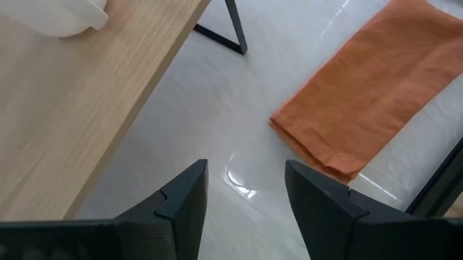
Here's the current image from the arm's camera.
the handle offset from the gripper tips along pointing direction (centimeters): 7.2
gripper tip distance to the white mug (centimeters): 18.1
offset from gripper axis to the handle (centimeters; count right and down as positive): -10.5, -7.3
